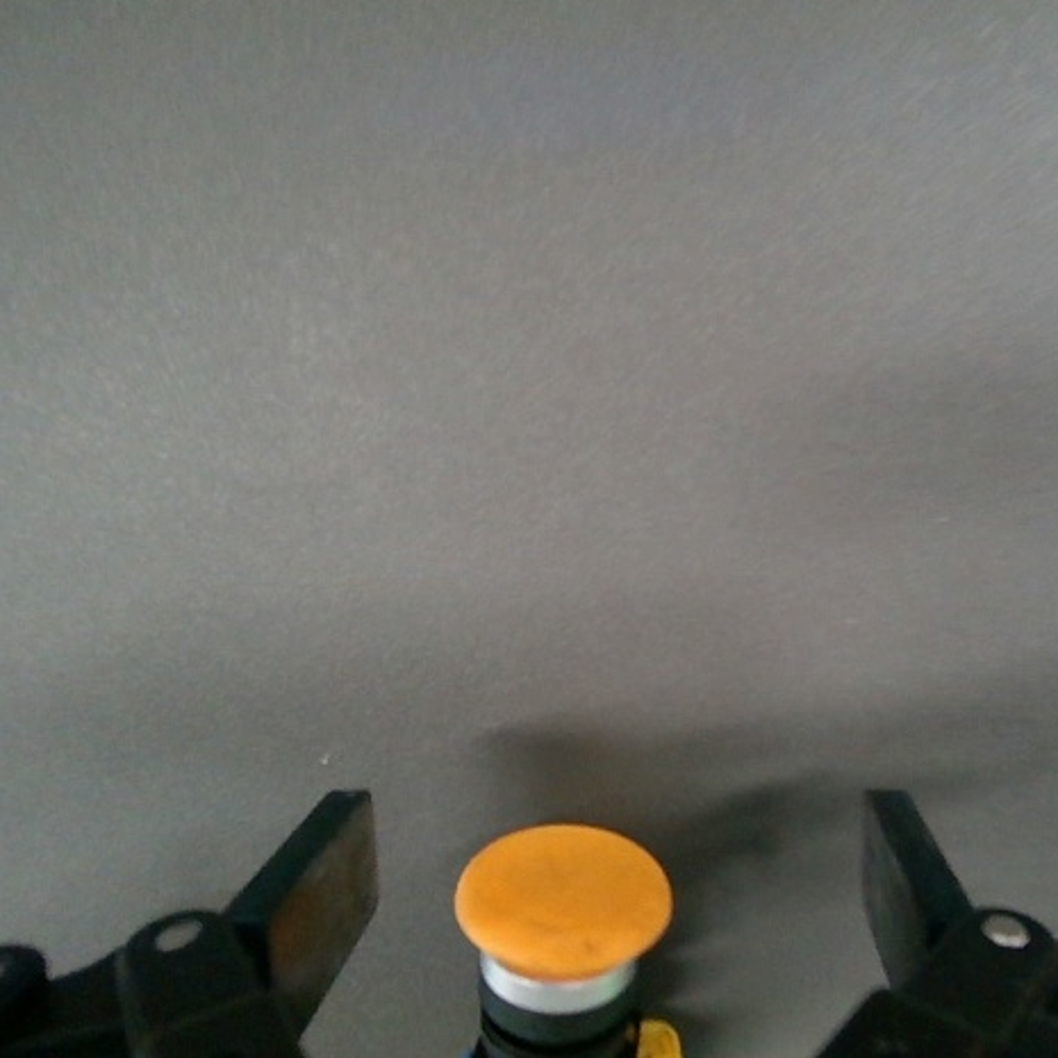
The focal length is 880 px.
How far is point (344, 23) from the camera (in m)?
0.16
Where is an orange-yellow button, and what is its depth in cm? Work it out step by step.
Location: (565, 899)
Edges: (456, 903), (670, 903)
Span in the image = 670 − 456 = 214 px
Real span ≈ 3.8 cm
Distance = focal length × real span ÷ span in the image = 880 × 3.8 ÷ 214 = 15.6 cm
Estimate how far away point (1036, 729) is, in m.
0.17
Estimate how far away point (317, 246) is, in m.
0.17
